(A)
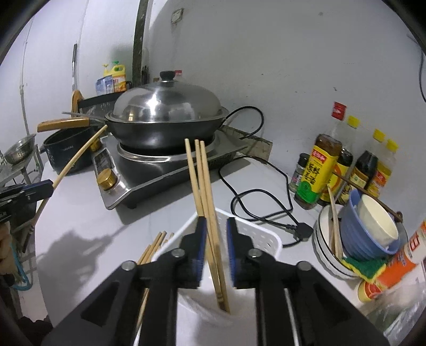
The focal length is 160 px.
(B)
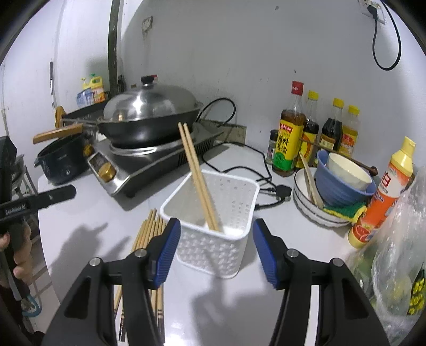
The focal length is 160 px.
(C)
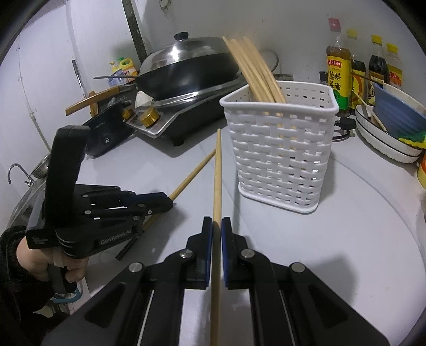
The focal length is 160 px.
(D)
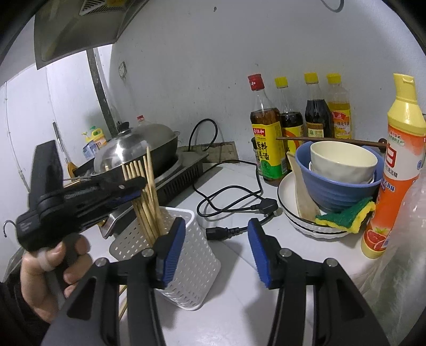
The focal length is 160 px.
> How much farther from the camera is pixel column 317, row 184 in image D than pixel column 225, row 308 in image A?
6.4 cm
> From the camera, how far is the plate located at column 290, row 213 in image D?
about 22.3 cm
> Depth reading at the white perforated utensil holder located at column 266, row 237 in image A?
about 16.5 cm
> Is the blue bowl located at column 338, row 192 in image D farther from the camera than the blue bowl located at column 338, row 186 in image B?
nope
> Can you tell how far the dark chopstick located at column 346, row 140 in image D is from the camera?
about 22.9 cm
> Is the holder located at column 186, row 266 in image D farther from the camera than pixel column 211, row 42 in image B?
nope
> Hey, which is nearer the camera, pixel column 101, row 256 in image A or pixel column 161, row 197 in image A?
pixel column 101, row 256 in image A
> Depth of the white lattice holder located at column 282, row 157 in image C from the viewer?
about 13.0 cm
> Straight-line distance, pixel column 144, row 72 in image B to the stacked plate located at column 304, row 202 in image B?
about 96.9 cm
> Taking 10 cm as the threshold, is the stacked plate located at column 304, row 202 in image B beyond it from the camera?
yep
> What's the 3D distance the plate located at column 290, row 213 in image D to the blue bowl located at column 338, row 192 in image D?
about 8.2 cm
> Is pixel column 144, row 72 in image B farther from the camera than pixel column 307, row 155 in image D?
yep
